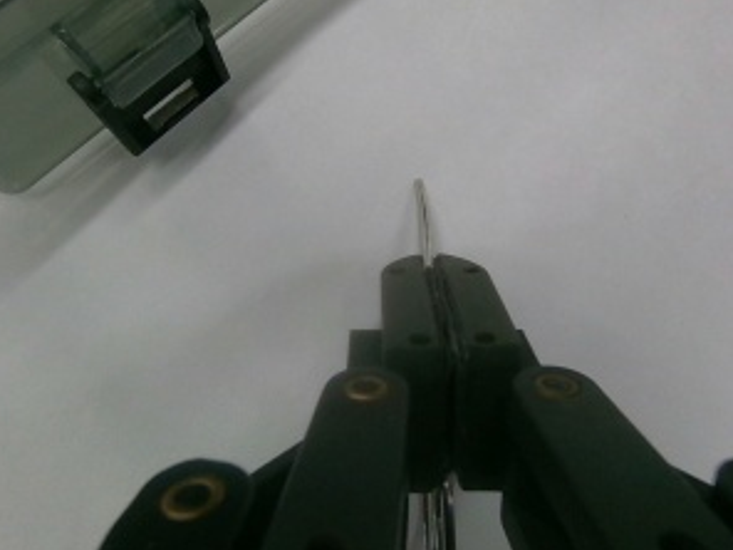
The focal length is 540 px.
Question: How far apart are the surface at (481,276) and the white bench near (654,157) in real space, point to point?
a. 1.6 cm b. 3.4 cm c. 7.2 cm
Answer: c

Question: Tell me the distance from the viewpoint to the surface at (38,283).
a. 11.3 cm b. 18.2 cm
Answer: a

Question: Measure how far the surface at (531,78) and the surface at (75,278) are from each other.
a. 11.6 cm b. 8.1 cm c. 4.0 cm d. 5.7 cm
Answer: a

Question: 6 cm — is the white bench near (654,157) closer than that to the camera?
a. No b. Yes
Answer: a

